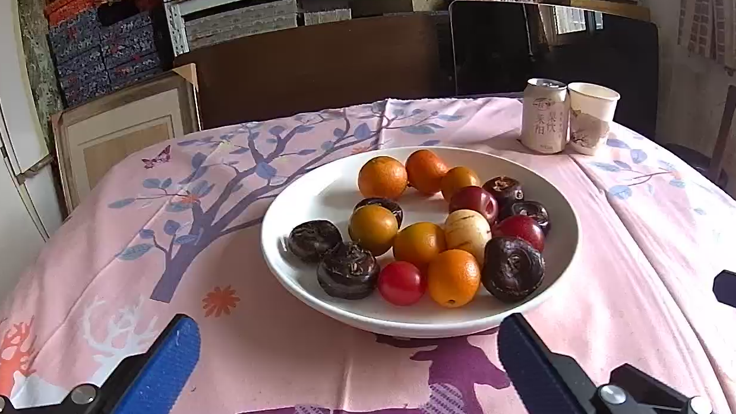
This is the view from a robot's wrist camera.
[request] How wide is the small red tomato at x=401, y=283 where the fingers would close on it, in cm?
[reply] roughly 3.0 cm
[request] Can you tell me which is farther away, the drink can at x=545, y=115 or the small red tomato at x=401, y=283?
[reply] The drink can is the more distant one.
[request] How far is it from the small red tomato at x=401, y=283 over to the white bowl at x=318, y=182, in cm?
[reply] Roughly 16.8 cm in a straight line.
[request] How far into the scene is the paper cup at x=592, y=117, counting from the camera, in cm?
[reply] I'd estimate 37.4 cm.
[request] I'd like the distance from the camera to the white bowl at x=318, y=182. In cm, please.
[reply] Estimated at 36.0 cm.
